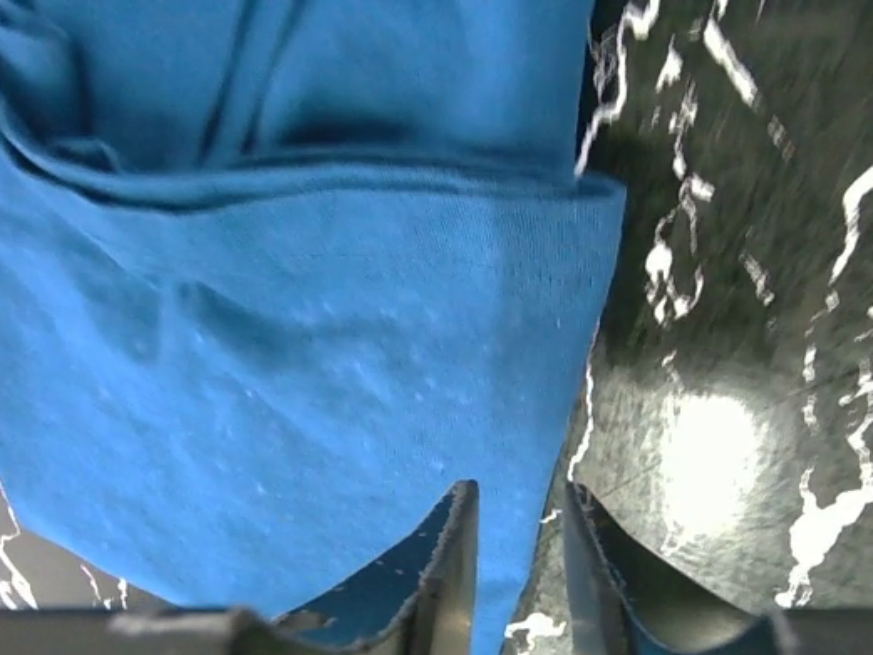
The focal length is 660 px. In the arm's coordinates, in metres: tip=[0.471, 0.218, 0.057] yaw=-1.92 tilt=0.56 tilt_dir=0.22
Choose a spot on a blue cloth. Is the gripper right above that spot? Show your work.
Blue cloth: at (302, 255)
Where the gripper would land: (553, 443)
Offset right in the image ≈ -0.055 m
Offset up in the image ≈ 0.050 m
Image right, in the arm's axes = (cos(yaw), sin(yaw)) = (cos(-1.92), sin(-1.92)) = (-0.342, -0.940)
Image up, in the arm's axes = (-sin(yaw), cos(yaw)) = (0.940, -0.342)
Move = offset right × image right + offset up × image up = -0.055 × (-0.342, -0.940) + 0.050 × (0.940, -0.342) = (0.066, 0.035) m
New position = tip + move = (0.471, 0.218) + (0.066, 0.035) = (0.537, 0.253) m
Length of the move = √(0.066² + 0.035²) = 0.075 m
Lined up (within 0.02 m)? 0.075 ≥ 0.02, so no
